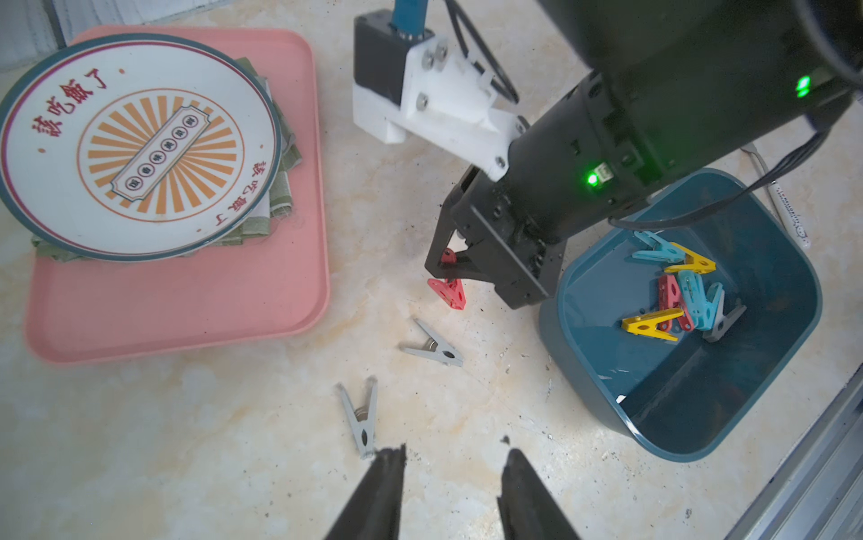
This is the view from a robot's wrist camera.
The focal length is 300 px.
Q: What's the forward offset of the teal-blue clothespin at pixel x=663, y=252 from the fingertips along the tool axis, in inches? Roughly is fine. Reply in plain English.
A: The teal-blue clothespin at pixel x=663, y=252 is 9 in ahead.
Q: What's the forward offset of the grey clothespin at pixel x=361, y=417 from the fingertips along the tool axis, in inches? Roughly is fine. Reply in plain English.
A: The grey clothespin at pixel x=361, y=417 is 4 in ahead.
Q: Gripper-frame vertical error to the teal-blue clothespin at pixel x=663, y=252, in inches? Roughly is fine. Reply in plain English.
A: It's 1 in down in the gripper's frame.
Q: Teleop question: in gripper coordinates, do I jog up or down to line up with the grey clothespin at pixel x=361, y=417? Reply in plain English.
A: Shift down.
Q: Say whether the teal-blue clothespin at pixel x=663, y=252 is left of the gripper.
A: no
